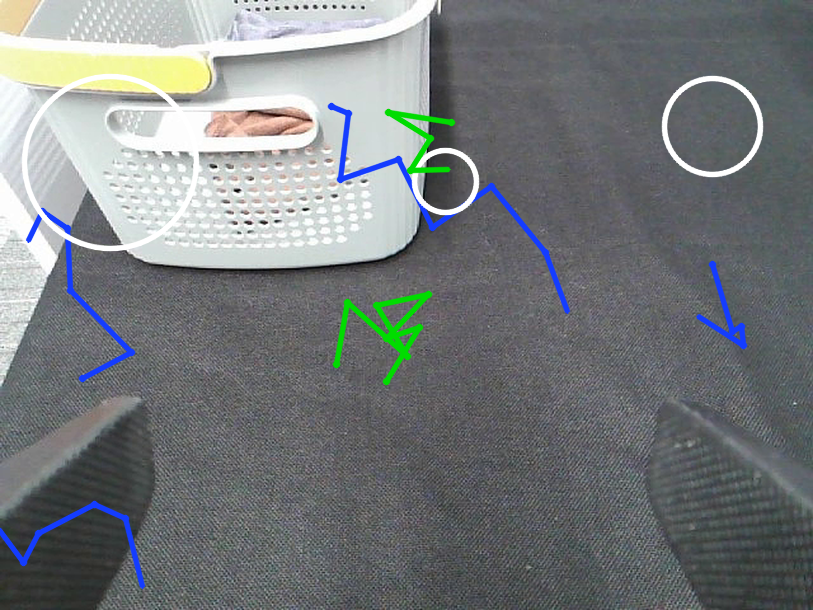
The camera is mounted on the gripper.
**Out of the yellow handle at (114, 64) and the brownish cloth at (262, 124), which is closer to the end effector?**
The answer is the yellow handle.

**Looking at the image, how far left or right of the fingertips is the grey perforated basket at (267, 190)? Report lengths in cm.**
My estimate is 7.7 centimetres left.

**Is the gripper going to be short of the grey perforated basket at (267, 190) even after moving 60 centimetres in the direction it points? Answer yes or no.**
no

